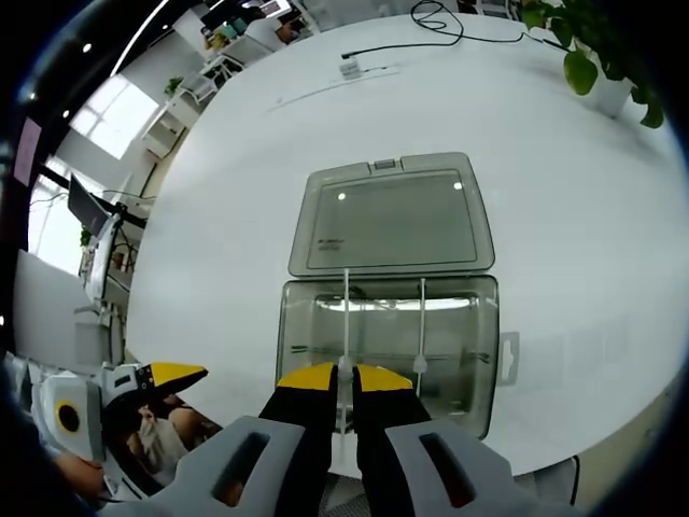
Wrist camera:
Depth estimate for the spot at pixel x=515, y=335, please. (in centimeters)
~11.4 cm.

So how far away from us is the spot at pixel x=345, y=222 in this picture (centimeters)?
~20.5 cm.

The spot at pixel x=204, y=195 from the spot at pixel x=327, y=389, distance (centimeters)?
~44.3 cm.

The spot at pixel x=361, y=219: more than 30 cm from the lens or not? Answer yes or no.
No.

